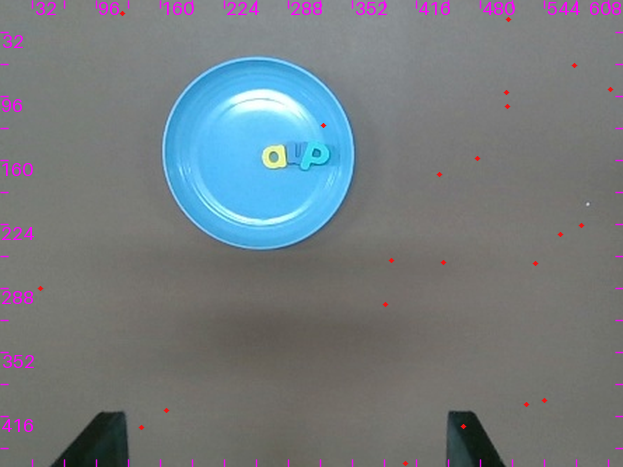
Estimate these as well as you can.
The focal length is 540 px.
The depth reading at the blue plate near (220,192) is 58.2 centimetres.
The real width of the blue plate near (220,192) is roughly 19.8 centimetres.
